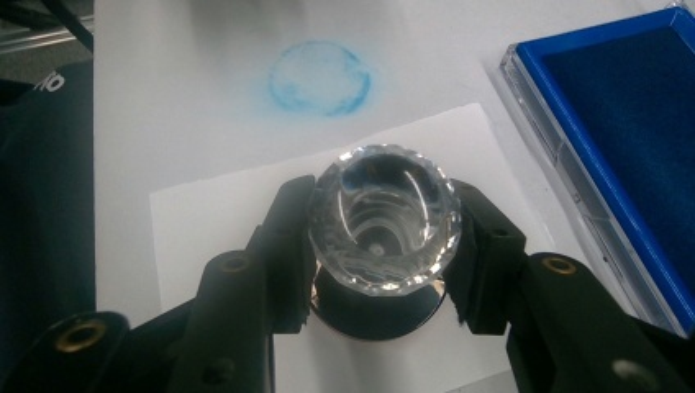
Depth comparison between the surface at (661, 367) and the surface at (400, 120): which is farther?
The surface at (400, 120)
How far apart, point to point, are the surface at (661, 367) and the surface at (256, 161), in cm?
Around 14 centimetres
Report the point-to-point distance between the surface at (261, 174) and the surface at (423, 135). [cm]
Around 7 centimetres
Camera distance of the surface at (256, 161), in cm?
Around 15 centimetres
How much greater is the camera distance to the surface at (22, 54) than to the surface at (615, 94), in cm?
Around 83 centimetres
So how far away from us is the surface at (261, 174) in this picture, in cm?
Around 15 centimetres
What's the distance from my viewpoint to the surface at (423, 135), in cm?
Around 16 centimetres
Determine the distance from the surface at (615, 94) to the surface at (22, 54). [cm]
Around 136 centimetres
